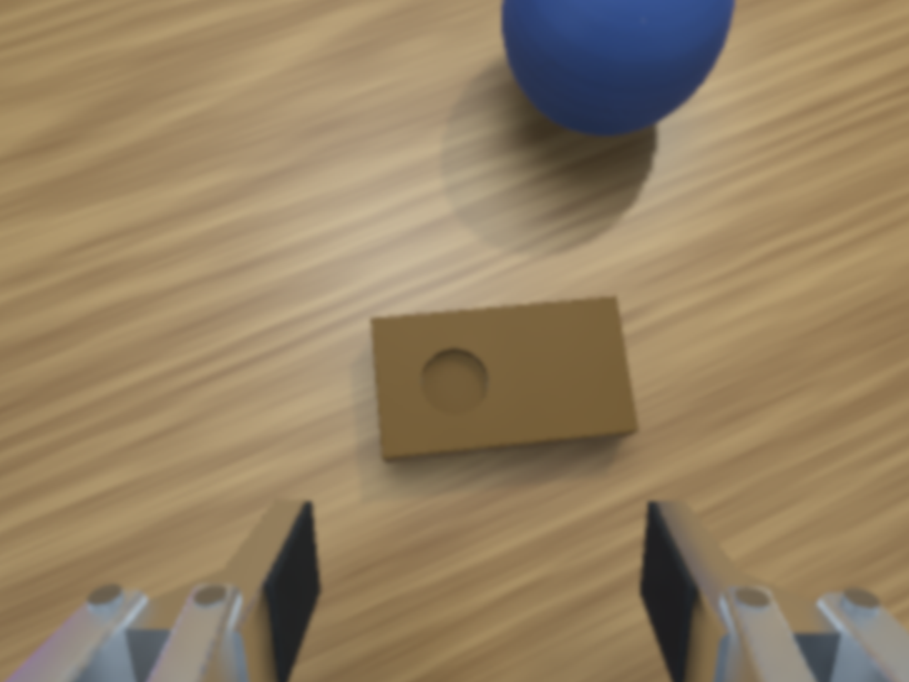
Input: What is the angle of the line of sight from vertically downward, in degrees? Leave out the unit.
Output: 15
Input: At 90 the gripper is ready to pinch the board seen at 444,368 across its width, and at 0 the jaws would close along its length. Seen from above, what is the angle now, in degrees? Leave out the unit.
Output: 6
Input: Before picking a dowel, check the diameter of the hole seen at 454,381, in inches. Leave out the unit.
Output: 0.8
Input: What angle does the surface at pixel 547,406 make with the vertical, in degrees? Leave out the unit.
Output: 90
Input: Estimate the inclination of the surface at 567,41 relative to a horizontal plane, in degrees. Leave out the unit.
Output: 62
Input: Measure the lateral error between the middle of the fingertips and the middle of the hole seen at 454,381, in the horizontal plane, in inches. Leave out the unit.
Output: 1.7
